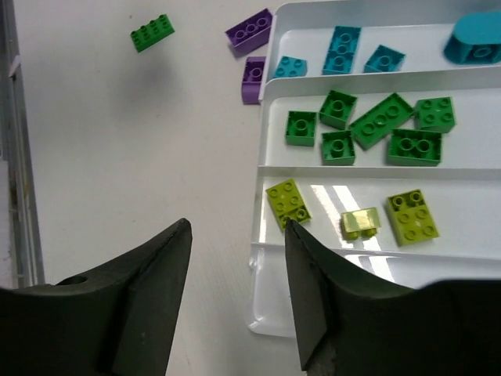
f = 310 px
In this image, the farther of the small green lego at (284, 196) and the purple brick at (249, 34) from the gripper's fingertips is the purple brick.
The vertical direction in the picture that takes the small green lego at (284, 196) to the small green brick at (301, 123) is up.
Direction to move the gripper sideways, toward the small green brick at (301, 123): right.
